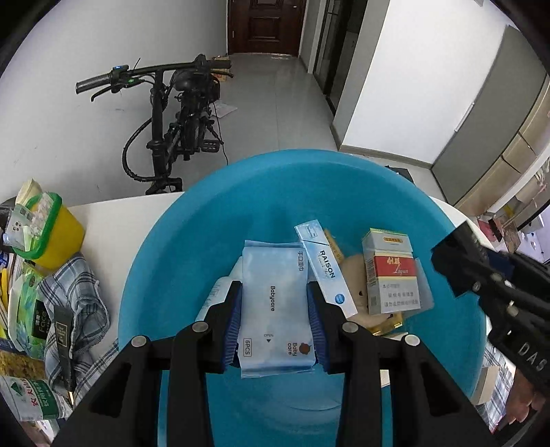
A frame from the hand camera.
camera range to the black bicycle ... 76.7 cm
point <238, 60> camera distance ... 241.2 cm
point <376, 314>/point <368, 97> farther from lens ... point <368, 97>
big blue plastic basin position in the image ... <172, 261>
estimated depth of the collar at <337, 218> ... not in view
